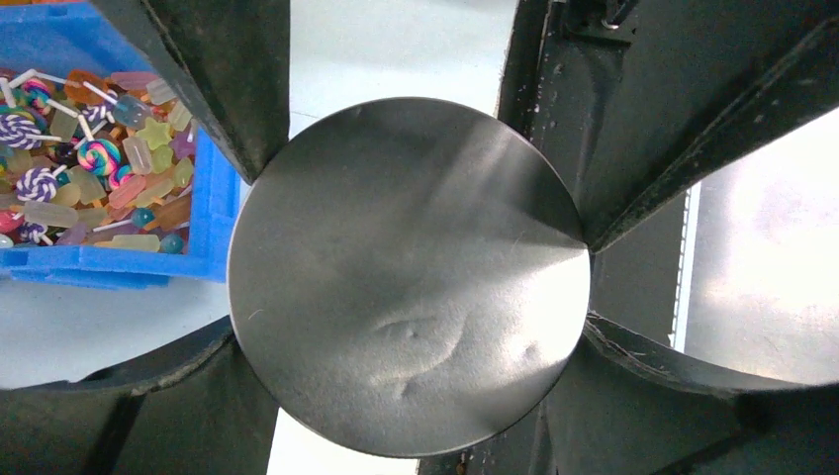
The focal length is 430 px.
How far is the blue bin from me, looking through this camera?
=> 250 millimetres
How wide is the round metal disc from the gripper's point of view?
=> 79 millimetres
